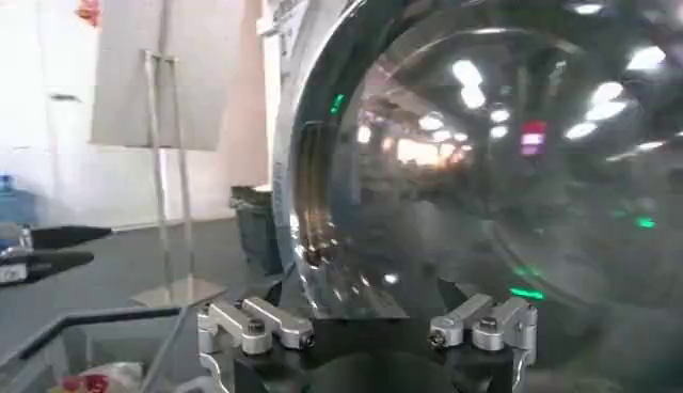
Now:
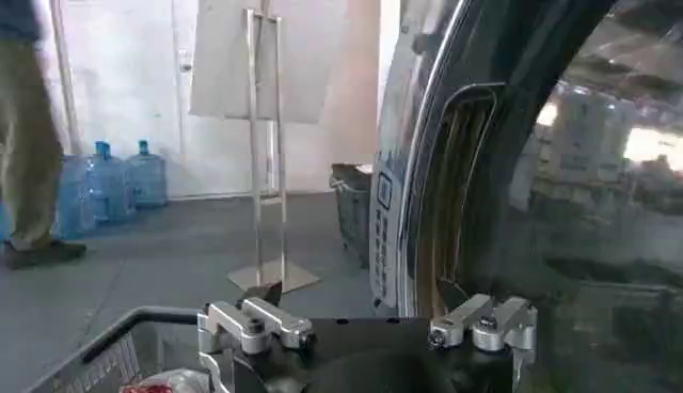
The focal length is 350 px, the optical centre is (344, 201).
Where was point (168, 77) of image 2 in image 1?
[37, 108]
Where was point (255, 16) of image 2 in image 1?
[153, 57]
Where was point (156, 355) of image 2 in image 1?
[84, 354]
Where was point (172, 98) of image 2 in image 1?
[42, 129]
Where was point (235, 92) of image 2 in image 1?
[136, 122]
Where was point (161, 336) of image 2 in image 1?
[91, 338]
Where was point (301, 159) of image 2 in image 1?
[195, 187]
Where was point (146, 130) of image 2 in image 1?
[4, 165]
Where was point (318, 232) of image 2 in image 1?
[220, 252]
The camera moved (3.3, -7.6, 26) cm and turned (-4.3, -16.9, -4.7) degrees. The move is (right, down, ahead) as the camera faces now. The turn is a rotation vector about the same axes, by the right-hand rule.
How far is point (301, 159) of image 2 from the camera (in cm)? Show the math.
In image 1: (195, 187)
Lens distortion: small
With the camera's turn undone = (195, 187) rotated by (4.3, 16.9, 4.7) degrees = (308, 155)
Shift in x = 308 − 301 = 7 px, too small to triangulate
Depth by eye ≈ 331.8 cm
